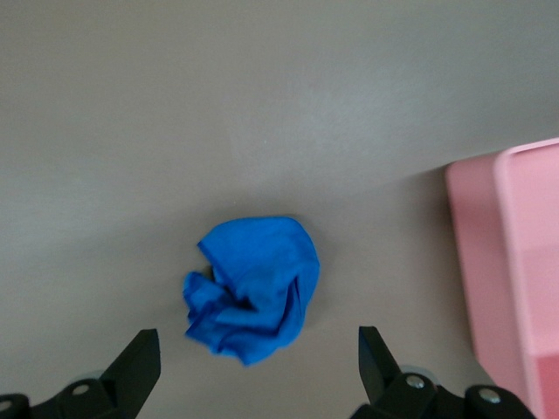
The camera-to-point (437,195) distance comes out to 0.329 m.
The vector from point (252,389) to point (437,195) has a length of 0.276 m.
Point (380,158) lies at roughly 0.326 m from the camera.
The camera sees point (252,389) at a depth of 0.357 m.
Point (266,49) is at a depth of 0.316 m.
